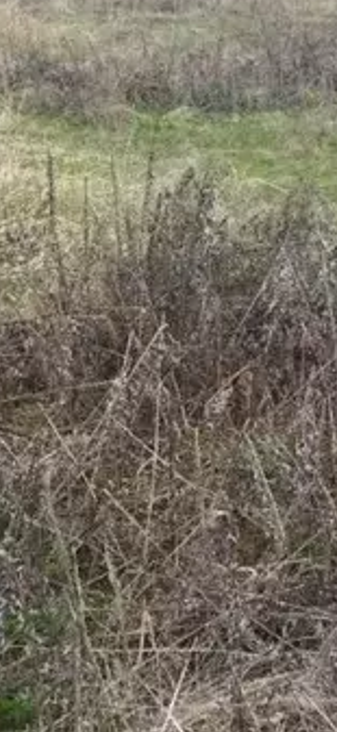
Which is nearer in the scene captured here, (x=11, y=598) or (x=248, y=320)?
(x=11, y=598)

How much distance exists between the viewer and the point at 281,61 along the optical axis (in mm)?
10617

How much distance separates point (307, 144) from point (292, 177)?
3.42 feet

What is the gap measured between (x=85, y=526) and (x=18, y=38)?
9313 mm

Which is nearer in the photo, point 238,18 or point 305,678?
point 305,678

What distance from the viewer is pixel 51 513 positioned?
266 centimetres

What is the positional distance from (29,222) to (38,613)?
3.81m

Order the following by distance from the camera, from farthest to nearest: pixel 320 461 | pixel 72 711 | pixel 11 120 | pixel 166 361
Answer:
pixel 11 120 > pixel 166 361 > pixel 320 461 > pixel 72 711

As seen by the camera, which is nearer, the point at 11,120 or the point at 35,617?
the point at 35,617

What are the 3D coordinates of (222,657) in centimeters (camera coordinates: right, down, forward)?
(12, 65, 276)

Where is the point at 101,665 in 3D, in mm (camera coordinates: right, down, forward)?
(-155, 686, 2813)

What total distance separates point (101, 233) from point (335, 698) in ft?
9.16

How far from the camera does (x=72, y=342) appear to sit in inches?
163

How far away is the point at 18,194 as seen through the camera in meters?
7.09

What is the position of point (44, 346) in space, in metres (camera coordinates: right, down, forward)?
(-0.41, -0.07, 3.94)

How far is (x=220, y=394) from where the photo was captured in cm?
339

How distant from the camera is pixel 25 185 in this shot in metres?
7.31

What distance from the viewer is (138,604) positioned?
9.82ft

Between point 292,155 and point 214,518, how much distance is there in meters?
5.83

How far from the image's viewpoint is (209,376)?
393 cm

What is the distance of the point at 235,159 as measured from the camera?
8.25m

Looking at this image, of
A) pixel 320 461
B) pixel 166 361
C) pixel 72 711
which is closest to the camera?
pixel 72 711

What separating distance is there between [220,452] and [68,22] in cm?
1047
